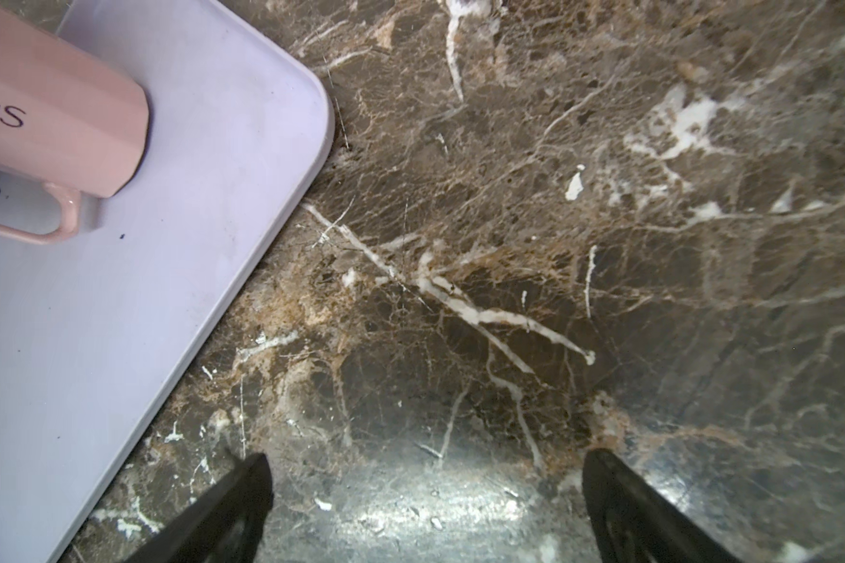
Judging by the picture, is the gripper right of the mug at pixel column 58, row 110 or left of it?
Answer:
Right
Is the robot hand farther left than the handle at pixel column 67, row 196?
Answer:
No
